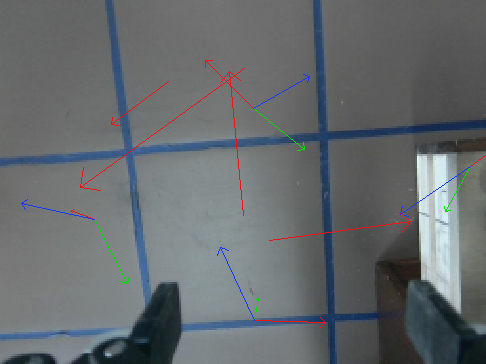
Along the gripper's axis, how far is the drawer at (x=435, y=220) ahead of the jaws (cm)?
Approximately 16.6 cm
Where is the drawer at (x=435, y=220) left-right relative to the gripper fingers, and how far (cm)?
Right 12.8 cm
